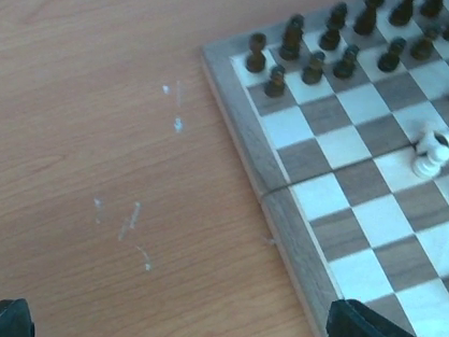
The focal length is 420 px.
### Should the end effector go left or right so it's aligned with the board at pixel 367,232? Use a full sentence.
For alignment with the board at pixel 367,232, the direction of travel is right.

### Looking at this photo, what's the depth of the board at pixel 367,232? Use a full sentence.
The board at pixel 367,232 is at a depth of 276 mm.

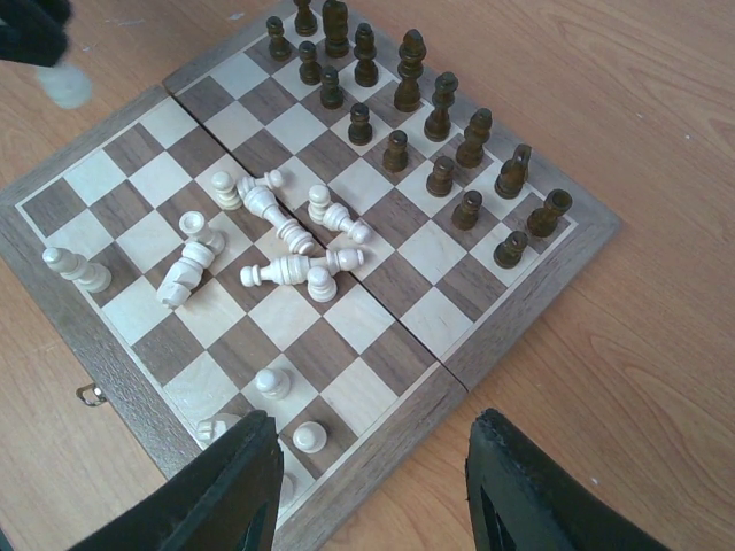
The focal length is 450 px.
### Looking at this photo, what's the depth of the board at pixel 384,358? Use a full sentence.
The board at pixel 384,358 is at a depth of 245 mm.

